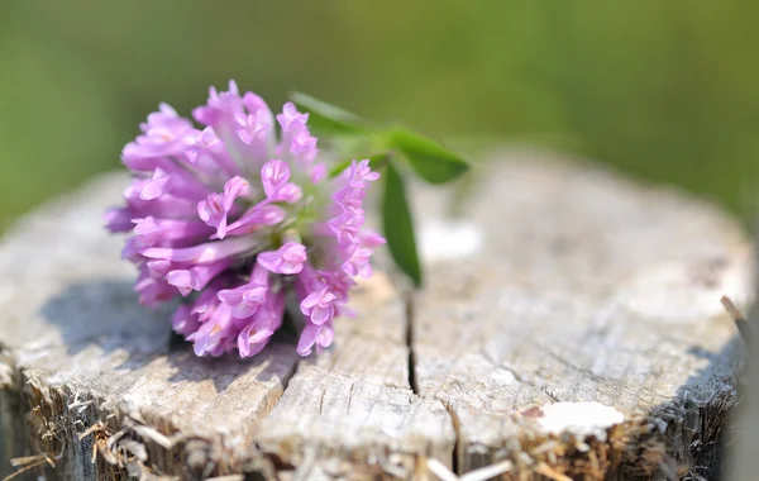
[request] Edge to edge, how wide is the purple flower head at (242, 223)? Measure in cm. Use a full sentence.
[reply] The purple flower head at (242, 223) is roughly 2.9 cm across.
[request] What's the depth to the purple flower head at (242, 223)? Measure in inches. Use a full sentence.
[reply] The camera is separated from the purple flower head at (242, 223) by 4.5 in.
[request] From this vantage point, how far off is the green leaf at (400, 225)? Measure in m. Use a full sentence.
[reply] The distance between the lens and the green leaf at (400, 225) is 0.134 m.
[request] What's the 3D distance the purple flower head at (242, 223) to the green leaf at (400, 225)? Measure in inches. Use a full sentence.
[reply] The actual distance between the purple flower head at (242, 223) and the green leaf at (400, 225) is close to 1.0 in.
